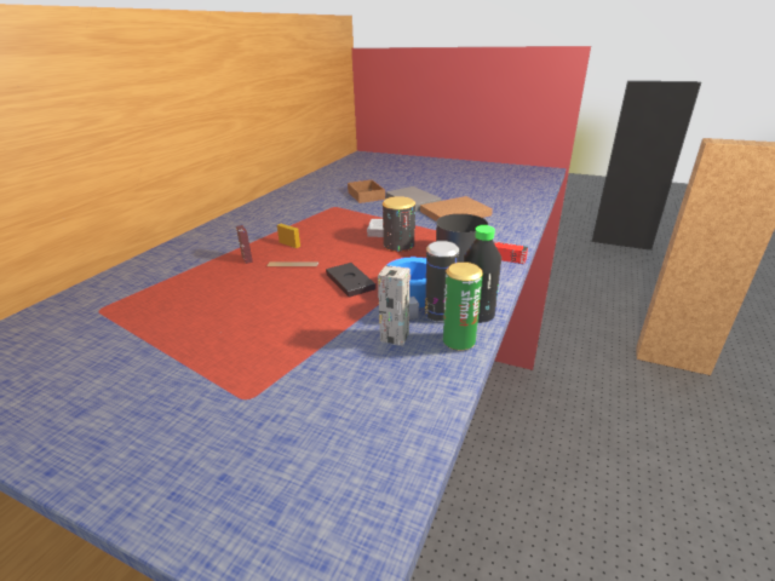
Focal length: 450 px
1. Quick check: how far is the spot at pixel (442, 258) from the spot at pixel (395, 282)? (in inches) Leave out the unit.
4
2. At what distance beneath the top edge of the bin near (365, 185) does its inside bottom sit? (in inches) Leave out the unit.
1
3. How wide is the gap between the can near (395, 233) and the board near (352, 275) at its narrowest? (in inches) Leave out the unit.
4
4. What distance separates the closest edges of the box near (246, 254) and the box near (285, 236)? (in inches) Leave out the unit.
4
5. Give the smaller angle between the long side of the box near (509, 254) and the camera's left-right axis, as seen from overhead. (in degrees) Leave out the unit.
24
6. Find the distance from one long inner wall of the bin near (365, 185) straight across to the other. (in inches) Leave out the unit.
3
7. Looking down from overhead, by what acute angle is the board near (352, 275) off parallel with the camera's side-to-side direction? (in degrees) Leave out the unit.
60
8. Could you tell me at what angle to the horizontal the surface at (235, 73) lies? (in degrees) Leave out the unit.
90
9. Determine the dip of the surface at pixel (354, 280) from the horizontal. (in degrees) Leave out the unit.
4
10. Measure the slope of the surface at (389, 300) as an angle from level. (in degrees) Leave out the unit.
90
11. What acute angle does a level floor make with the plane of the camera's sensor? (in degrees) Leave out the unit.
60
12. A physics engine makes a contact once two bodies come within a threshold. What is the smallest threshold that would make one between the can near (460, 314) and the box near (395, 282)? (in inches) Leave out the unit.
2
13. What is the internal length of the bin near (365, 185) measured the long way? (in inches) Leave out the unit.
4
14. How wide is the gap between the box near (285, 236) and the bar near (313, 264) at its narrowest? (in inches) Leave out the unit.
3
